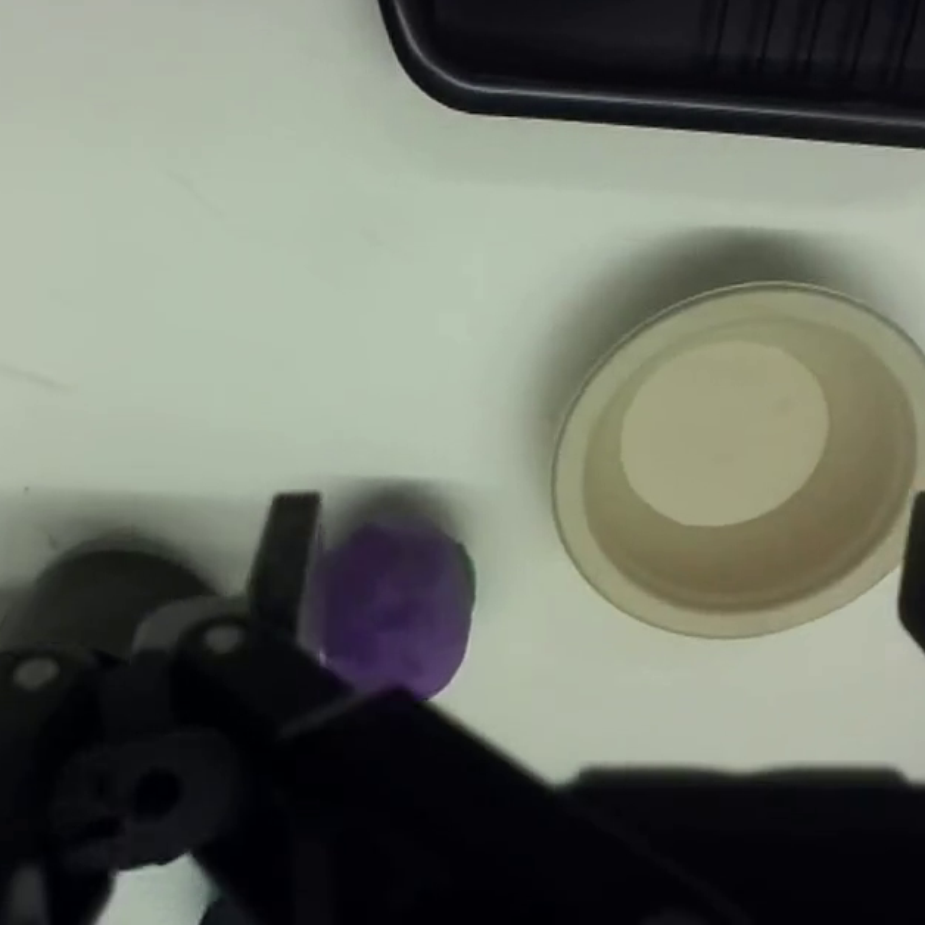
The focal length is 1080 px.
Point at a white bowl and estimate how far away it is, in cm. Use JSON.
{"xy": [753, 448], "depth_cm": 46.1}
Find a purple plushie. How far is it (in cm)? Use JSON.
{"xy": [394, 581], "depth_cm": 42.8}
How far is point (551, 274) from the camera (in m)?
0.432
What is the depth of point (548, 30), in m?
0.389
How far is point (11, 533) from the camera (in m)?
0.480
